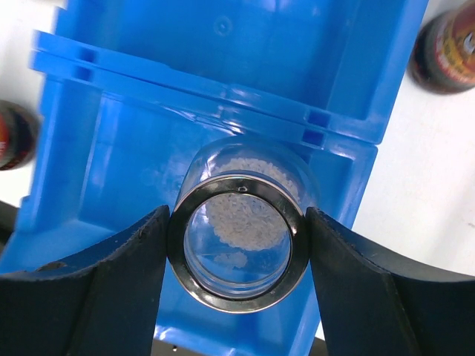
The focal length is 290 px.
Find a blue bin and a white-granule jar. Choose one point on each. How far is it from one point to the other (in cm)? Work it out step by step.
Blue bin: pixel (319, 63), depth ≈ 25.9 cm
White-granule jar: pixel (238, 248), depth ≈ 15.1 cm
Difference across the image ≈ 15.7 cm
Depth difference = 25.9 - 15.1 = 10.8 cm
Distance = √(difference across the image² + depth difference²) = √(15.7² + 10.8²) = 19.1 cm
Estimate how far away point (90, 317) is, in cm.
6.9
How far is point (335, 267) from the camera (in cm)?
10.1
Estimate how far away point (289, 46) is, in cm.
25.9
